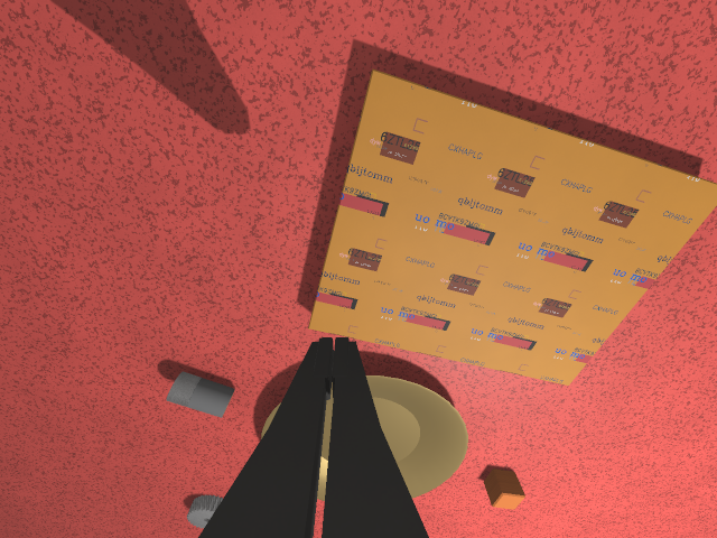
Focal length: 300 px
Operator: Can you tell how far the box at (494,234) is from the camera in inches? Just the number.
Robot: 7.7
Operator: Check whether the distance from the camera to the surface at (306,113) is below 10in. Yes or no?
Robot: yes
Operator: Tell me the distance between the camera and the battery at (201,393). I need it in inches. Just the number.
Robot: 10.3
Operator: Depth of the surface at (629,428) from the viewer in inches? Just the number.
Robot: 12.3
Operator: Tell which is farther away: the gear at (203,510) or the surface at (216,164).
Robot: gear at (203,510)
